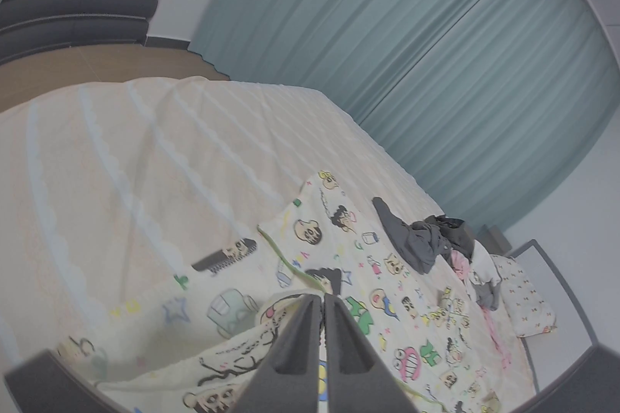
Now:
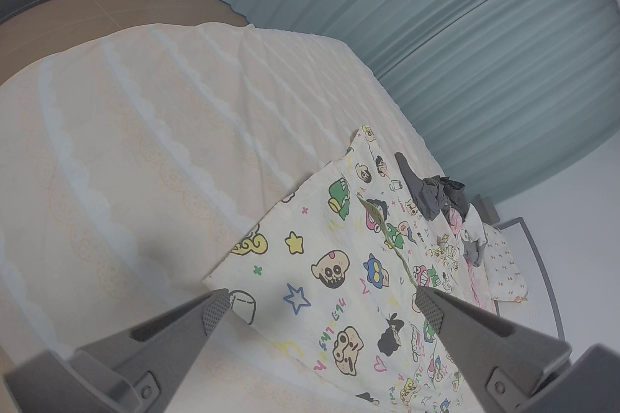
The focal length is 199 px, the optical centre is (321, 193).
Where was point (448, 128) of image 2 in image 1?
[439, 162]
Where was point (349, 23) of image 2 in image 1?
[325, 72]
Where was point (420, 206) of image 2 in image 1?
[408, 259]
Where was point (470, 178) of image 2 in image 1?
[472, 210]
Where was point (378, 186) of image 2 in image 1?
[332, 247]
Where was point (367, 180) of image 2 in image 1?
[316, 240]
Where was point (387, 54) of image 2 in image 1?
[366, 97]
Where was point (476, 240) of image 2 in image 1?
[489, 281]
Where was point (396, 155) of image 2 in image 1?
[374, 200]
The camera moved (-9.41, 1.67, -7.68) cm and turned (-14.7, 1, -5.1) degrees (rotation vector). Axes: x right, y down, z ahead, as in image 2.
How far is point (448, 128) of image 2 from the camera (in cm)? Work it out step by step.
Match in image 1: (439, 162)
Lens distortion: too large to triangulate
Depth by eye ≈ 137.1 cm
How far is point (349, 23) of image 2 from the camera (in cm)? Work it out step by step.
Match in image 1: (325, 72)
Lens distortion: too large to triangulate
Depth by eye ≈ 109.8 cm
